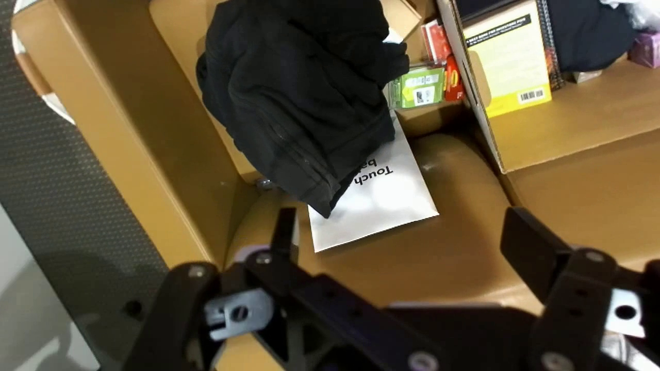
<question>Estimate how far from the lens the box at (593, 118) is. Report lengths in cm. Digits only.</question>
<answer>67.2</answer>
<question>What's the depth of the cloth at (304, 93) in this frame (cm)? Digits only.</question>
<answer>63.9</answer>
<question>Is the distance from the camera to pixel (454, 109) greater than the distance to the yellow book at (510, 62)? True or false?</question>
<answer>True.</answer>
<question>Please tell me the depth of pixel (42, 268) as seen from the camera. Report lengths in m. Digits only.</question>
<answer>1.614</answer>
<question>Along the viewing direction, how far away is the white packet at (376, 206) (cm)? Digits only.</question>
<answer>69.6</answer>
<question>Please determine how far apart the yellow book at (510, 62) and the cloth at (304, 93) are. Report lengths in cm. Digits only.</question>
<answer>40.5</answer>
